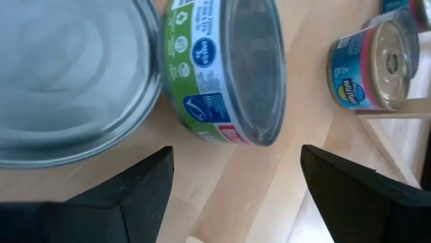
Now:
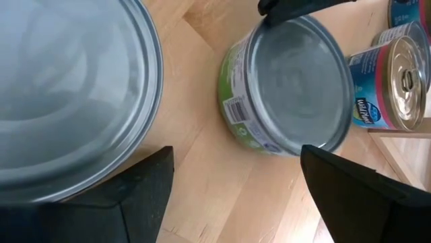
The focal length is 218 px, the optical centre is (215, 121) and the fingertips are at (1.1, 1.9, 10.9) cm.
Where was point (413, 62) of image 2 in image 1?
[399, 45]
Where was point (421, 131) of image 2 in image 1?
[405, 111]
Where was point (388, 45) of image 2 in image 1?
[373, 28]
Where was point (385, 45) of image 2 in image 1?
[370, 28]
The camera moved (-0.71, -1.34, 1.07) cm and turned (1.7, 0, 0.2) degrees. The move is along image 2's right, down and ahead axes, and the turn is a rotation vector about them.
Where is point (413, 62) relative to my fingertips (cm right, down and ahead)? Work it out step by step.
Match in image 1: (399, 45)
Lens distortion: small
With the camera's turn undone = (399, 45) rotated by (-1.7, 0, -0.2) degrees = (397, 52)
Parallax in x = 397 - 413 = -16 px
Pixels from centre = 397 - 215 = 182 px
Depth = (focal length × move right - pixels from centre × move ahead) / parallax = (218 × (-0.71) - 182 × 1.07) / (-16) = (-154.78 - 194.74) / (-16) = -349.52 / (-16) = 21.8 cm
Right of the camera ≈ 20.0 cm
Down from the camera ≈ -6.0 cm
Offset = (right, down, depth) - fingertips = (20.0, -6.0, 21.8) - (1.1, 1.9, 10.9) = (18.9, -7.9, 10.9) cm
Between the fingers? no
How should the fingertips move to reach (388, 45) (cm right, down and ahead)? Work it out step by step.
Match in image 1: (373, 28)
Lens distortion: small
With the camera's turn undone = (373, 28) rotated by (-1.7, 0, -0.2) degrees = (371, 35)
Parallax in x = 371 - 388 = -17 px
Pixels from centre = 371 - 215 = 156 px
Depth = (focal length × move right - pixels from centre × move ahead) / parallax = (218 × (-0.71) - 156 × 1.07) / (-17) = (-154.78 - 166.92) / (-17) = -321.7 / (-17) = 18.9 cm
Right of the camera = (x - centre x) × depth / focal length = (388 - 215) × 18.9 / 218 = 15.0 cm
Down from the camera = (y - centre y) × depth / focal length = (45 - 121) × 18.9 / 218 = -6.6 cm
Offset = (right, down, depth) - fingertips = (15.0, -6.6, 18.9) - (1.1, 1.9, 10.9) = (13.9, -8.5, 8.0) cm
Between the fingers? no
